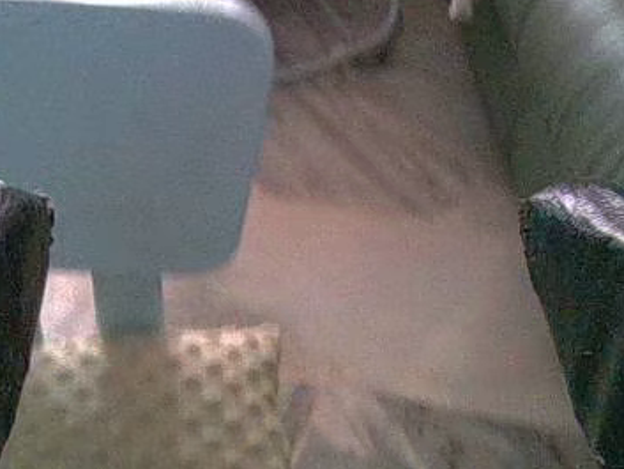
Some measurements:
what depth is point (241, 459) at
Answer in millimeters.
About 453 mm from the camera.
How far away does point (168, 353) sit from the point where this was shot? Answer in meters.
Estimated at 0.492 m.
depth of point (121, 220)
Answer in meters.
I'd say 0.448 m.
